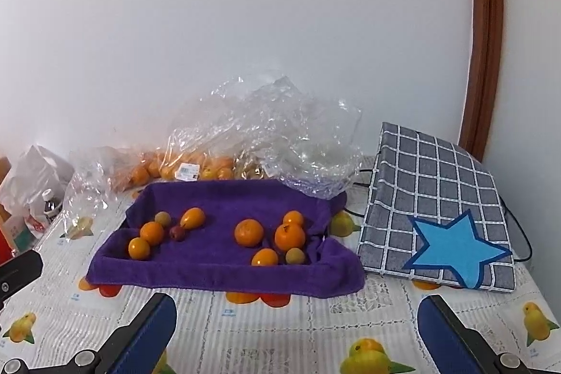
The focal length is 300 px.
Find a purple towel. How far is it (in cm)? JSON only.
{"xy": [335, 270], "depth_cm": 34.6}
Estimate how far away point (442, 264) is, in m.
0.353
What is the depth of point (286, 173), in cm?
51.0
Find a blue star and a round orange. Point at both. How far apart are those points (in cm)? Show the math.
Blue star: at (455, 249), depth ~ 37.4 cm
Round orange: at (247, 233), depth ~ 41.0 cm
Offset across the image ~ 29.4 cm
Depth offset = 41.0 - 37.4 = 3.6 cm
Distance = sqrt(offset across the image**2 + depth offset**2) = sqrt(29.4**2 + 3.6**2) = 29.6 cm
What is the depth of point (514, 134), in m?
0.478
